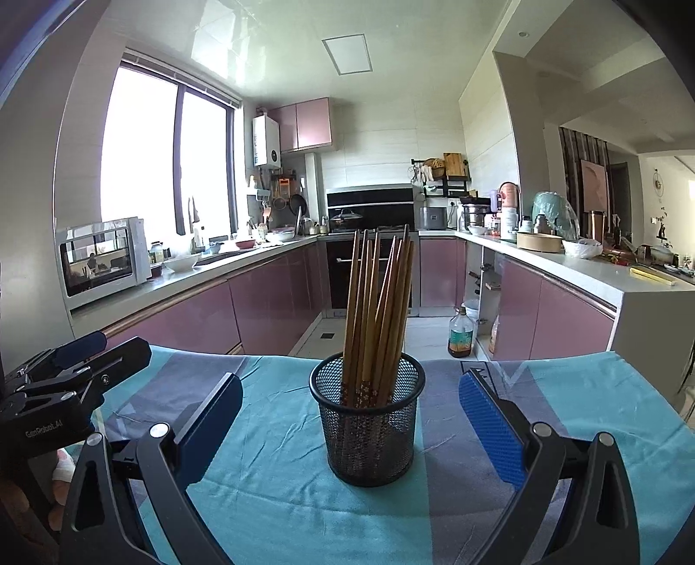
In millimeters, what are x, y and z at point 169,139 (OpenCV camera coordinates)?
(-1221, -1096, 1252)

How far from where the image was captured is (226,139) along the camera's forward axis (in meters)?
1.93

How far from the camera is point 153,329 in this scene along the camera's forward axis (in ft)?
2.13

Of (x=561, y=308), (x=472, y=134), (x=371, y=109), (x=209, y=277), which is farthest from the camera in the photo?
(x=371, y=109)

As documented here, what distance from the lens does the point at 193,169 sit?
1586 millimetres

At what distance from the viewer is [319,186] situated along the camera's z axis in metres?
2.68

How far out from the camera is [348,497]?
179 mm

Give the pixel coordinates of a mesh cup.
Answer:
(369,435)

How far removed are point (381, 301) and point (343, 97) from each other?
2.87m

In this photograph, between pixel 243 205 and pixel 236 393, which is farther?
pixel 243 205

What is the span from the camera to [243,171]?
205.7 cm

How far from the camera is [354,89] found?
6.609ft

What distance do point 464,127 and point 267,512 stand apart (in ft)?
10.26

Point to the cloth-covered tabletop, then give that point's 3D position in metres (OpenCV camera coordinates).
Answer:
(282,500), at (-0.056, 0.170, 0.176)

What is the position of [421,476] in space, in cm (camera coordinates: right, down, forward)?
(6.4, 15.6, 19.3)

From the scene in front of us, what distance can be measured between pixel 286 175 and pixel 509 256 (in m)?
2.39

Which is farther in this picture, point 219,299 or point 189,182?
point 189,182

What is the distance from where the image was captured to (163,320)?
2.288 feet

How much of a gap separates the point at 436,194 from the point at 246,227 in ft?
6.26
